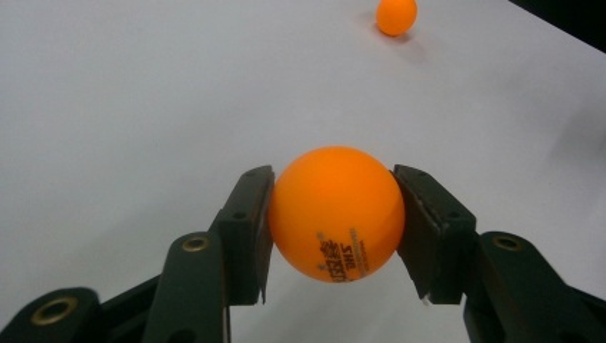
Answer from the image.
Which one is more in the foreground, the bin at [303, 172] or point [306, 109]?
Not in frame
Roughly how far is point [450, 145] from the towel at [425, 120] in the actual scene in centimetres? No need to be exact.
Not in the image
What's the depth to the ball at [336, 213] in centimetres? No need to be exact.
7 cm
